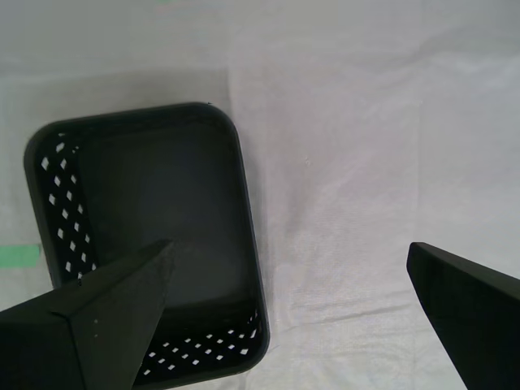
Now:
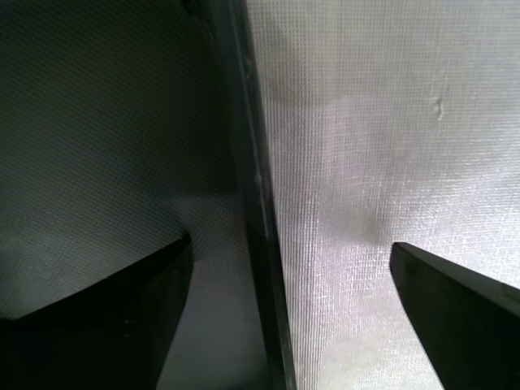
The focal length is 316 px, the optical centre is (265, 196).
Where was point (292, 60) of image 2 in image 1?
[253, 146]
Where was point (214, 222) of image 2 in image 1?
[225, 206]
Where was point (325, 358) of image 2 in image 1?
[277, 278]
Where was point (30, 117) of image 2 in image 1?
[162, 167]
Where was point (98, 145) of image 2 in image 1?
[184, 176]
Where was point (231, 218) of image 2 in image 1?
[232, 205]
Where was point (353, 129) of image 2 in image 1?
[277, 169]
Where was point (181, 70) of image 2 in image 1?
[215, 150]
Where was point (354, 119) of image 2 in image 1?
[276, 165]
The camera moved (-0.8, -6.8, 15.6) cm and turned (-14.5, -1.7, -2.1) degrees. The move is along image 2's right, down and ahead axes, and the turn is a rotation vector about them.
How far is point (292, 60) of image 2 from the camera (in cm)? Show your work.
Match in image 1: (253, 146)
Lens distortion: small
Corrected for the turn = (253, 146) rotated by (14.5, 1.7, 2.1) degrees = (265, 58)
Parallax in x = 265 - 292 = -27 px
Pixels from centre = 265 - 265 = 0 px
Depth = (focal length × move right - pixels from centre × move ahead) / parallax = (316 × (-0.8) - 0 × 15.6) / (-27) = (-252.8 - 0) / (-27) = -252.8 / (-27) = 9.4 cm
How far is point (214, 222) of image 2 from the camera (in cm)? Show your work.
Match in image 1: (225, 206)
Lens distortion: small
Corrected for the turn = (225, 206) rotated by (14.5, 1.7, 2.1) degrees = (235, 124)
Parallax in y = 124 - 222 = -98 px
Pixels from centre = 124 - 196 = -72 px
Depth = (focal length × move down - pixels from centre × move ahead) / parallax = (316 × (-6.8) - (-72) × 15.6) / (-98) = (-2148.8 - (-1123.2)) / (-98) = -1025.6 / (-98) = 10.5 cm
